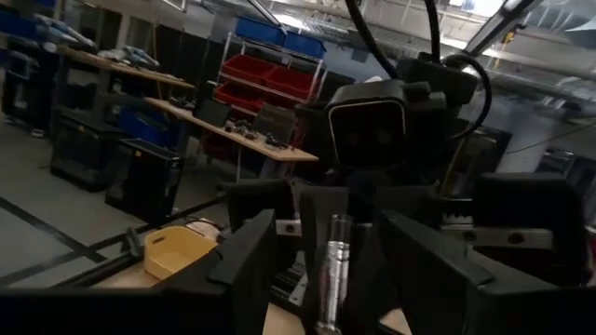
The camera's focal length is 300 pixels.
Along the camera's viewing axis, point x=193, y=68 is 394.8 cm out.
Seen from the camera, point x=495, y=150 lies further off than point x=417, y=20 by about 64.5 cm.
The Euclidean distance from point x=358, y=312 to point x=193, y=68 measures 432.3 cm.
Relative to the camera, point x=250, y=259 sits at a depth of 7.0 cm.
